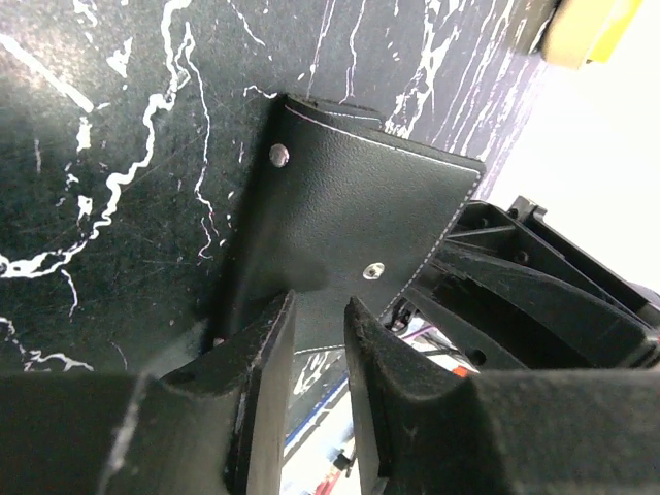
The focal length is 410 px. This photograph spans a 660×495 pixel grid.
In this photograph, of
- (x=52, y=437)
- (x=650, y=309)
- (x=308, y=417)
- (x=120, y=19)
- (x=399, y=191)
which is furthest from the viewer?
(x=308, y=417)

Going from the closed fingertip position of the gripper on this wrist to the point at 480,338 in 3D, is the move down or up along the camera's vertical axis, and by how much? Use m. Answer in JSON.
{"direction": "down", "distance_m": 0.021}

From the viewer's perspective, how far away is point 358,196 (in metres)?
0.128

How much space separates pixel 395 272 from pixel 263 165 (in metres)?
0.073

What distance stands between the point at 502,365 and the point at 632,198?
603 mm

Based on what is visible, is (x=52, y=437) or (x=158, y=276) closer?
(x=52, y=437)

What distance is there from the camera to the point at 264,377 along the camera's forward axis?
8.0 centimetres

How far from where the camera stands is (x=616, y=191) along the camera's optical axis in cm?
62.1

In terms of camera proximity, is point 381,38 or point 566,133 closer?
point 381,38

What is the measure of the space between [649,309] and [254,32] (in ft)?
0.578

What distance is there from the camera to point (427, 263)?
0.170 meters

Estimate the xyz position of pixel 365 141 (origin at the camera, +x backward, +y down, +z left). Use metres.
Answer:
(-0.116, -0.031, -0.012)

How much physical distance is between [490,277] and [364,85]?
94 mm

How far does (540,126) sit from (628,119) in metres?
0.113

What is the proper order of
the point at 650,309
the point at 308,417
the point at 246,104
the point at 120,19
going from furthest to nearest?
the point at 308,417
the point at 650,309
the point at 246,104
the point at 120,19

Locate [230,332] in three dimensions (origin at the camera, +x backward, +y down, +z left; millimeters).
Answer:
(-145, 30, 33)

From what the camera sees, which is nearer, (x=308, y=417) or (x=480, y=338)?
(x=480, y=338)

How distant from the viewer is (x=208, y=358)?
88 millimetres

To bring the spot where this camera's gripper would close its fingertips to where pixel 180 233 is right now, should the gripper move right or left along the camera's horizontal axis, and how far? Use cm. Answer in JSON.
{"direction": "left", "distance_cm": 3.6}

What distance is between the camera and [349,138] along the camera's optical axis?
4.44 inches

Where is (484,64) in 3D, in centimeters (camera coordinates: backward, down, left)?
(-26.5, -12.3, -10.7)

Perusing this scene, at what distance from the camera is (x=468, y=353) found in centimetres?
18.6

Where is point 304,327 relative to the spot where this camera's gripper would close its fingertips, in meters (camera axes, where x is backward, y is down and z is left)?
(-0.016, 0.012, 0.005)

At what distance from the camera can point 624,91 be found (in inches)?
22.41

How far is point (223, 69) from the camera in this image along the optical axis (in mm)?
93

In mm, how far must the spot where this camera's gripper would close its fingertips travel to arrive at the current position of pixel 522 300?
87

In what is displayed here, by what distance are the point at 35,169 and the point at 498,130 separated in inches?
18.10
